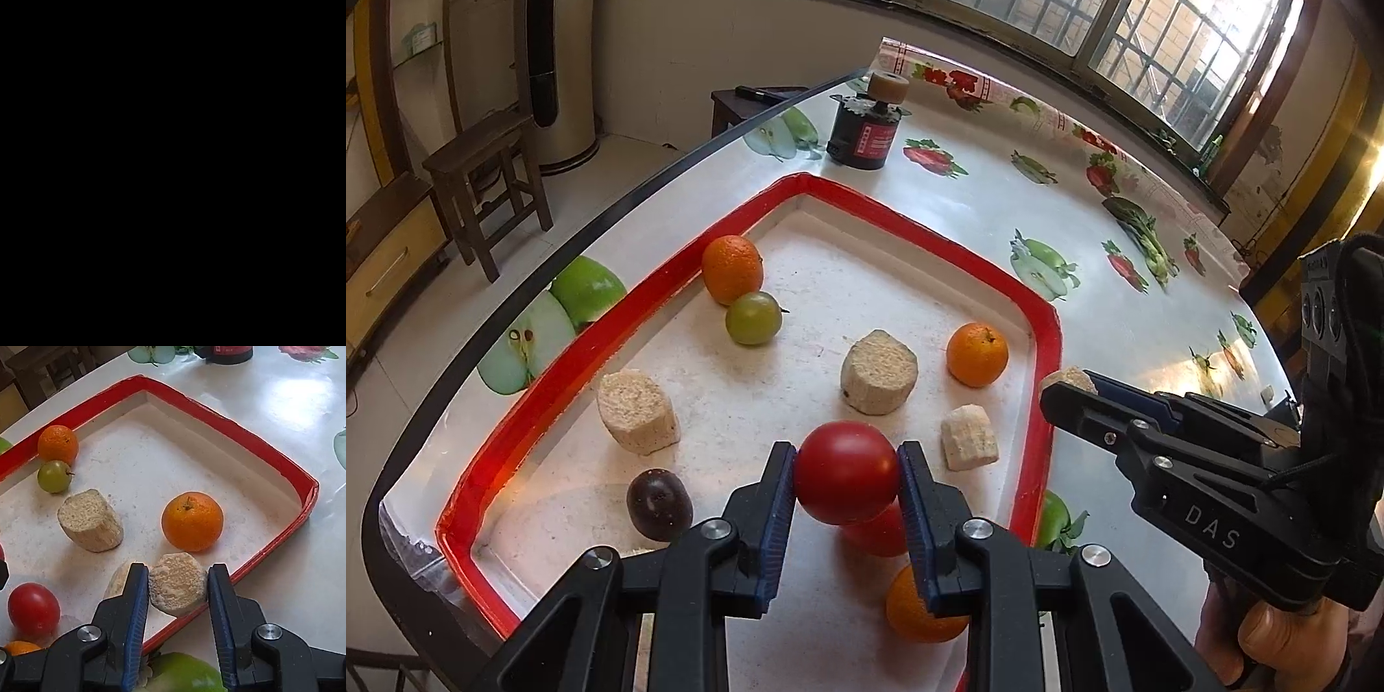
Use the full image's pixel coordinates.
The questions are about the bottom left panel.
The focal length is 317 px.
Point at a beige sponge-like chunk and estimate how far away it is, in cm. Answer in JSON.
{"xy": [177, 582], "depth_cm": 11.3}
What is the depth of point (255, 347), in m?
0.349
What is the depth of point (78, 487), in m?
0.243
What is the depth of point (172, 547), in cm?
19.4
